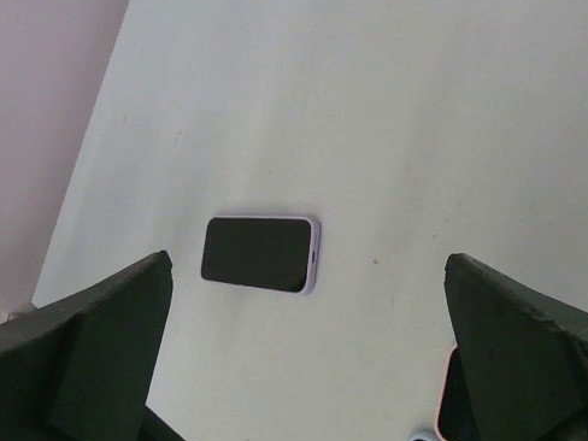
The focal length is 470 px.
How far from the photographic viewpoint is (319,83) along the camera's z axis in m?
0.487

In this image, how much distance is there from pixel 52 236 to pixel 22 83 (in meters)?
0.244

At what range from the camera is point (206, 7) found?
2.096ft

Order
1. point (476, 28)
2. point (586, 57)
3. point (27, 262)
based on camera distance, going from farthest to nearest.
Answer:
point (27, 262)
point (476, 28)
point (586, 57)

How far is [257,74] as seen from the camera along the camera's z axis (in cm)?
54.9

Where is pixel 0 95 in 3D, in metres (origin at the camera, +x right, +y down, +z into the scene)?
(-0.445, -0.190, 0.713)

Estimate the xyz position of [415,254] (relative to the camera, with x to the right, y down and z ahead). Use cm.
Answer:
(10.0, 2.7, 39.0)

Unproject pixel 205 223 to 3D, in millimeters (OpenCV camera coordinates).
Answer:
(-105, 1, 556)

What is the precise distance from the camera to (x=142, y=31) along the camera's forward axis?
73.2 centimetres

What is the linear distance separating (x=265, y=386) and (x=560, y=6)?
16.43 inches

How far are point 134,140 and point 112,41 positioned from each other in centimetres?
24.4

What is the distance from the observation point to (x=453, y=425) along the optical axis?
33.8 cm

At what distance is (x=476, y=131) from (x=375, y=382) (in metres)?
0.223

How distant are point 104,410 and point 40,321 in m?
0.026

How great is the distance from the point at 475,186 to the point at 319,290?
16.8cm

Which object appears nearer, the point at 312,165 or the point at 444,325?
the point at 444,325

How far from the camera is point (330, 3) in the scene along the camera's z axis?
1.633 feet

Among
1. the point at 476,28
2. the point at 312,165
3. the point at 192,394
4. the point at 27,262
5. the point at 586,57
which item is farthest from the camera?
the point at 27,262

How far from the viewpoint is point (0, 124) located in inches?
28.49

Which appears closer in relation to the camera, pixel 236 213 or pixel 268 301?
pixel 268 301

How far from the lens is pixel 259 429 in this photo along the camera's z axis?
454 millimetres

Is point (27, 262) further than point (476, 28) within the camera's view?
Yes

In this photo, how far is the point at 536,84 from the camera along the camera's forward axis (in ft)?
1.155
